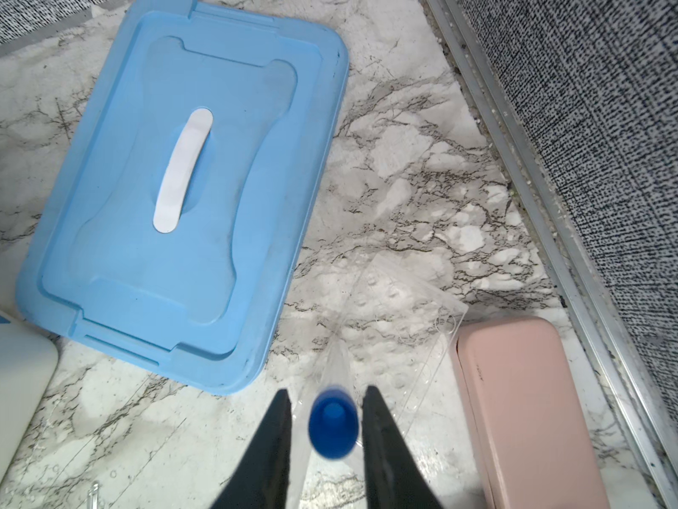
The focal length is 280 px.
Moving the lid the greatest distance sideways to touch a side border, which border, right or left, would it touch?
(A) left (B) right
-> B
Suppose someone nudged the lid farther from the gripper. In the camera's view, would it shift left or right?
(A) right (B) left
-> B
If something moved straight from the lens to each object at the same pace, which trip, to the lid or the tube, would be slower?
(A) the lid (B) the tube
-> A
